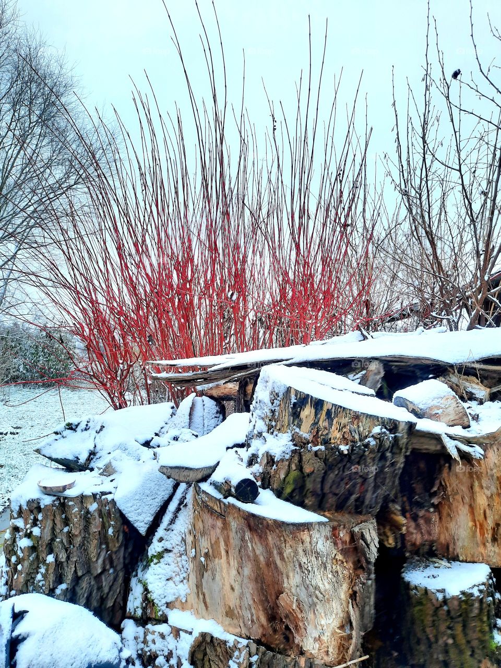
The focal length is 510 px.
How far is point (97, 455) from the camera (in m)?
1.782
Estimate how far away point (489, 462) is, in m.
1.337
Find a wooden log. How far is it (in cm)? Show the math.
Pixel: (330, 450)
Endpoints: (251, 427), (400, 470)
Size in the image = sqrt((400 - 251)**2 + (470 - 427)**2) = 155 px
Real size ~ 38.0 cm
Depth = focal length * real size / size in the image = 510 * 38.0 / 155 = 125.0 cm
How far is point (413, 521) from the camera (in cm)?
138.4
